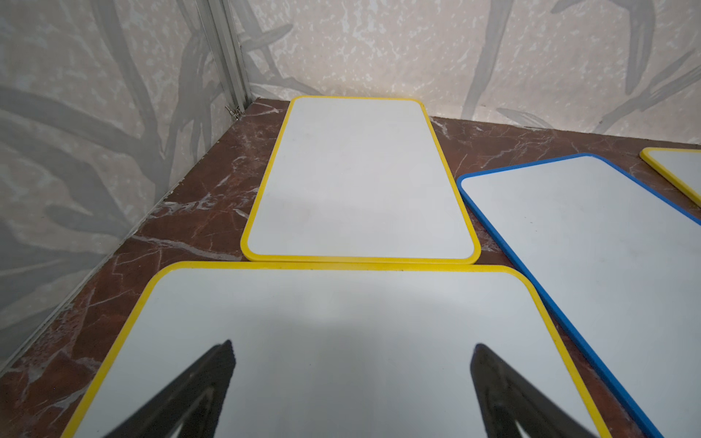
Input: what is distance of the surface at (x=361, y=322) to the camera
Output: 0.174 meters
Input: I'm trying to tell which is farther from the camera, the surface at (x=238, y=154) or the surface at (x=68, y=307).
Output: The surface at (x=238, y=154)
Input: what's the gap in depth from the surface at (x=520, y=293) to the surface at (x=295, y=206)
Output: 0.050 meters
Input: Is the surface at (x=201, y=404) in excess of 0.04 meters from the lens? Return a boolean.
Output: True
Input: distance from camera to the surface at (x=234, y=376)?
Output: 0.152 meters
